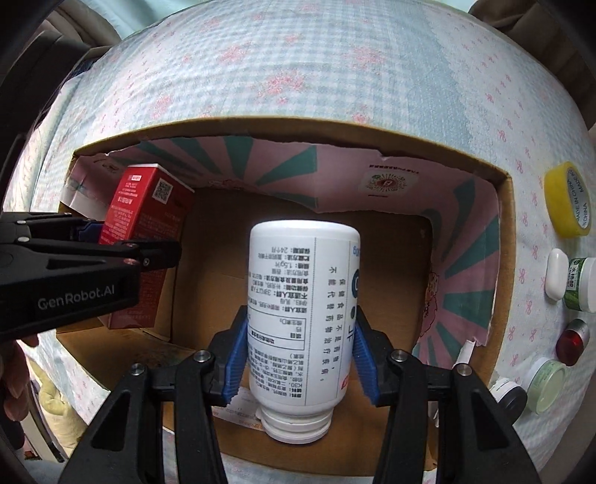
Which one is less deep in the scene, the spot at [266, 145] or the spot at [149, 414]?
Looks like the spot at [149, 414].
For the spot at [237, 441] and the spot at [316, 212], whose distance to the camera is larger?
That would be the spot at [316, 212].
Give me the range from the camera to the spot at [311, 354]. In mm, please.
Somewhere near 82 mm.
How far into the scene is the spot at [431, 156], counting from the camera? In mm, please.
The depth is 82 mm.
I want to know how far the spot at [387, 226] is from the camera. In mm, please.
167 mm, roughly.
